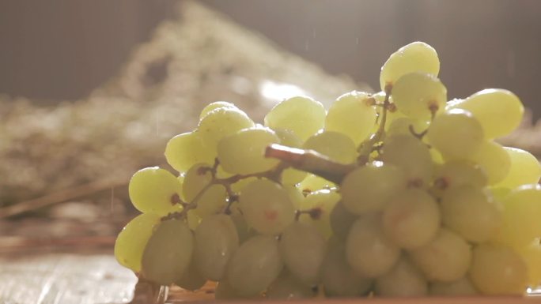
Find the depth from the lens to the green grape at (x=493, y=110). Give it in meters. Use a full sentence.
The depth of the green grape at (x=493, y=110) is 0.353 m.
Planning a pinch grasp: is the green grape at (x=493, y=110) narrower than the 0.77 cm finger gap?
no
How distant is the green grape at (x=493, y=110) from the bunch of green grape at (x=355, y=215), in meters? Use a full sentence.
Going straight from the bunch of green grape at (x=355, y=215) to the green grape at (x=493, y=110) covers 0.061 m.
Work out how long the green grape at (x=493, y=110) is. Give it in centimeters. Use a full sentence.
The true length of the green grape at (x=493, y=110), not its pixel size, is 2.5 cm.
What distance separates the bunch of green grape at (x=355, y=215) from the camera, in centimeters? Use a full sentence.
The distance between the lens and the bunch of green grape at (x=355, y=215) is 34.5 cm.
